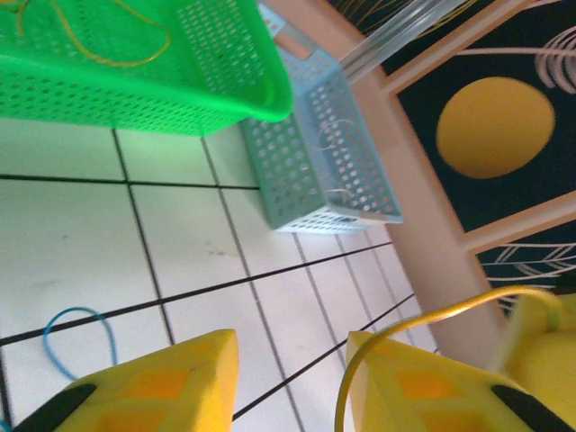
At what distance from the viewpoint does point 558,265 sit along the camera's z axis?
0.57 metres

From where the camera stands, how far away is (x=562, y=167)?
569 mm

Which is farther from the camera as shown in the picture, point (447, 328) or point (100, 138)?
point (447, 328)

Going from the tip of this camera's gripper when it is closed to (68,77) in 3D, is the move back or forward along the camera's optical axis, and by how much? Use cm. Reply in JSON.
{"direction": "forward", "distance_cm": 8.3}

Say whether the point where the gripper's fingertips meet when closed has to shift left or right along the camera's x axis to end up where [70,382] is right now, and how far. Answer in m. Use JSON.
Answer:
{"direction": "left", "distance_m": 0.126}

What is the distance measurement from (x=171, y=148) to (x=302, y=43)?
11.60 inches

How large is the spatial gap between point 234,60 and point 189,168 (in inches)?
5.19

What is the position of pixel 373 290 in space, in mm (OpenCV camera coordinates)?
(129, 108, 530)

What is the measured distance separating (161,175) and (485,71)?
603 millimetres

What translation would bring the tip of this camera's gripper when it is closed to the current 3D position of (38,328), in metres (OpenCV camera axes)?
(-0.144, 0.029, 0.108)

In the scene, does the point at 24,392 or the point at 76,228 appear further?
the point at 76,228

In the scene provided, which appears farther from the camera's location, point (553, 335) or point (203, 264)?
point (203, 264)

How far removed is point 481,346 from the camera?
63.1cm

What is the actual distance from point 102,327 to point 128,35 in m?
0.28

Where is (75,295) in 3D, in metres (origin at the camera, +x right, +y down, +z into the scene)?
(-0.134, 0.049, 0.224)

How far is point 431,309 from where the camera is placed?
0.69 meters

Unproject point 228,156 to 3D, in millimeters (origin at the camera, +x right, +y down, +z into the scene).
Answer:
(-65, -70, 401)

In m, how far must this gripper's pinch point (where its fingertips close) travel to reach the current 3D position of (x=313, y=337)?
0.30

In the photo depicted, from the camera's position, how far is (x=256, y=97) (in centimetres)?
36.2

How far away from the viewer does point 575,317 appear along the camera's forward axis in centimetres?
9.9

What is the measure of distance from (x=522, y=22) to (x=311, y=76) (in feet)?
1.20

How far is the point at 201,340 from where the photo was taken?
8.4 centimetres

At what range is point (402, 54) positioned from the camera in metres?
0.71

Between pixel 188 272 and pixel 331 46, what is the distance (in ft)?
1.90

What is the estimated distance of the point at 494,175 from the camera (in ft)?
2.05

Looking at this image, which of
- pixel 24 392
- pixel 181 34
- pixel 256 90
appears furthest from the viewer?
pixel 181 34

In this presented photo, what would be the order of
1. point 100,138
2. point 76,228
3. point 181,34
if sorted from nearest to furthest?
point 76,228 < point 100,138 < point 181,34
